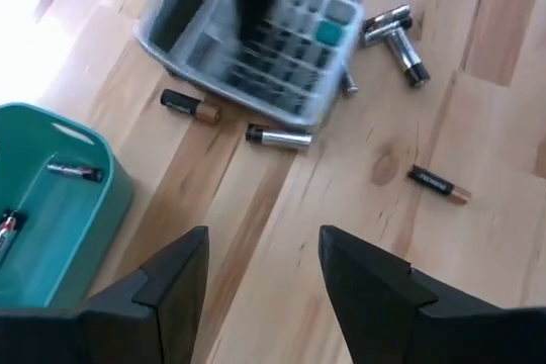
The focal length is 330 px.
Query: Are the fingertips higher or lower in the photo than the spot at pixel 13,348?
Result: Higher.
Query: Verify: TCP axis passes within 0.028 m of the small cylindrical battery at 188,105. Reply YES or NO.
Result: NO.
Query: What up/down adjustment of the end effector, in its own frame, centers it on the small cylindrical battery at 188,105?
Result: 0.026 m up.
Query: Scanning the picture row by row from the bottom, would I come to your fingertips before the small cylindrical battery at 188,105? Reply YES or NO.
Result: YES.
